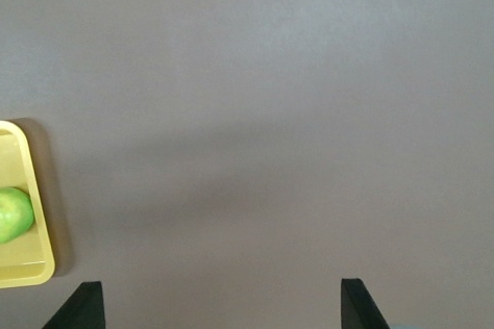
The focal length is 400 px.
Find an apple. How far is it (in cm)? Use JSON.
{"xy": [2, 214], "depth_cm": 56.6}
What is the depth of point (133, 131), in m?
0.610
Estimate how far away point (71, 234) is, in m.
0.645
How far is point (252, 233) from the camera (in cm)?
63.0
